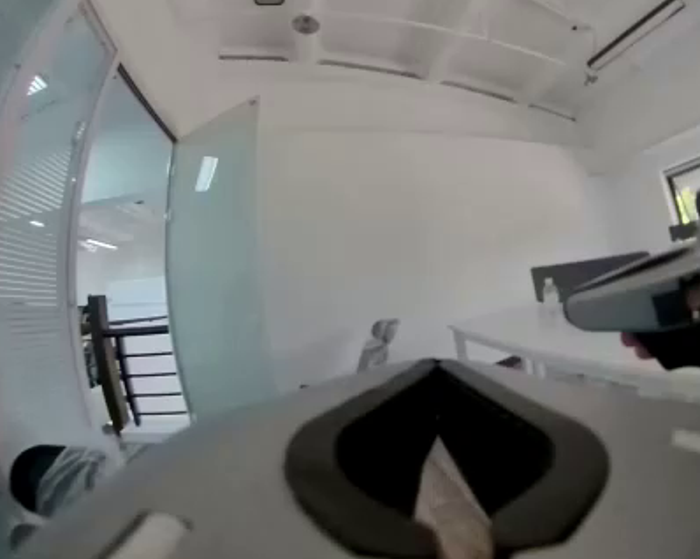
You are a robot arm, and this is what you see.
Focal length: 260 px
(1) How far back from the lens is pixel (475, 174), in m?
Solution: 2.20 m.
(2) What's the depth to pixel (618, 106), in m?
Solution: 1.76 m.
(3) Check if pixel (537, 113) is closer to camera than pixel (530, 55).
Solution: Nope.
(4) What's the depth of pixel (370, 21) in this frame, in m?
Solution: 1.78 m.
(5) Between pixel (560, 327) and pixel (516, 196), which is nearer the lens?
Solution: Pixel (560, 327).
(6) how far apart pixel (560, 327) and pixel (475, 174)
(Unit: m)
Solution: 1.84 m.
